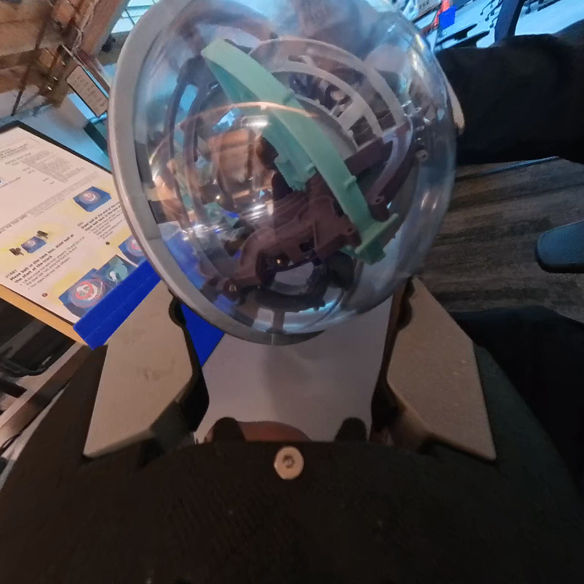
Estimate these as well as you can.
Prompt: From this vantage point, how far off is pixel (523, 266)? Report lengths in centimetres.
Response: I'd estimate 103.2 cm.

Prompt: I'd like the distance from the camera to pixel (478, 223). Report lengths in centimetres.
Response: Pixel (478, 223) sits about 131.1 cm away.

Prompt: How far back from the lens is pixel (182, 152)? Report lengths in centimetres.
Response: Approximately 7.9 cm.

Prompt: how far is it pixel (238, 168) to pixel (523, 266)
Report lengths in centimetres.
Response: Somewhere around 137.8 cm.

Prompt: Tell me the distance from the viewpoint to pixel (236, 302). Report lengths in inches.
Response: 3.6 in or so.

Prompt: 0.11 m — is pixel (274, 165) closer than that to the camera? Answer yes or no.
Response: yes

